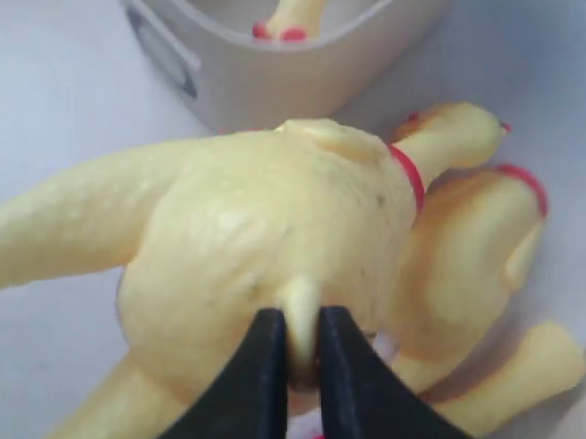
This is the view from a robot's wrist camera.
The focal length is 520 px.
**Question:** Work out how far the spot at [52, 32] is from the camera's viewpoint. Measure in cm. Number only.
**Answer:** 38.1

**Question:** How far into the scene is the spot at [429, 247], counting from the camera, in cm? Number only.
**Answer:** 29.9

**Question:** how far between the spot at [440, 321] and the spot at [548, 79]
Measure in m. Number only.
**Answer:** 0.234

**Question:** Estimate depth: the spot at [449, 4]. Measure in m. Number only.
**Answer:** 0.402

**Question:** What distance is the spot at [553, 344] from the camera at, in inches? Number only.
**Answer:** 12.7

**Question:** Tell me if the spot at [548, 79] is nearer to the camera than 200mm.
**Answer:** no

